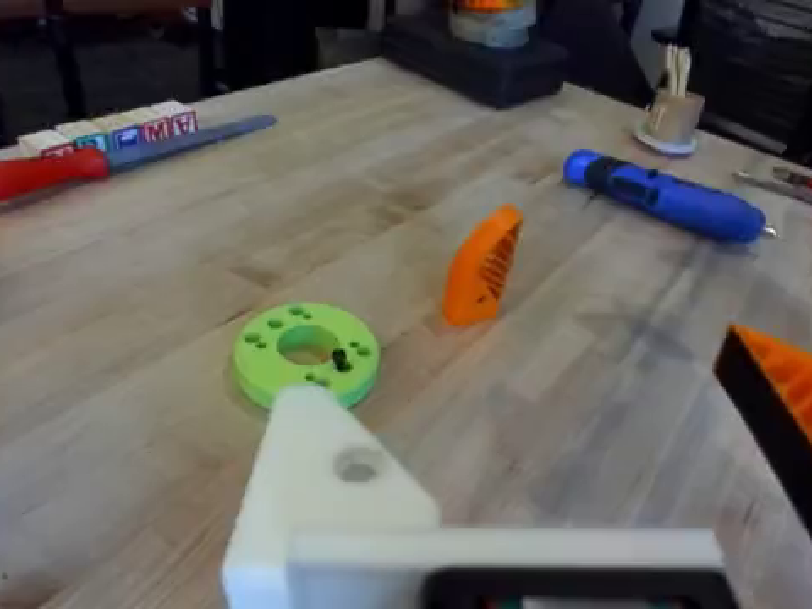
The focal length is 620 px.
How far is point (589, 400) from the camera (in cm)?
41.4
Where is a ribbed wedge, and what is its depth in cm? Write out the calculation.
Location: (482, 268)
Edges: (462, 325), (499, 207)
Apparent size = √((499 - 462)² + (325 - 207)²) = 124 px
Actual size ≈ 9.0 cm
Depth = focal length · actual size / apparent size = 620 · 9.0 / 124 = 45.0 cm
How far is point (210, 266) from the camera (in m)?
0.46
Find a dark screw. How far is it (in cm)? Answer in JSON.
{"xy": [344, 359], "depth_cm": 37.6}
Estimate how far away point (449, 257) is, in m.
0.53
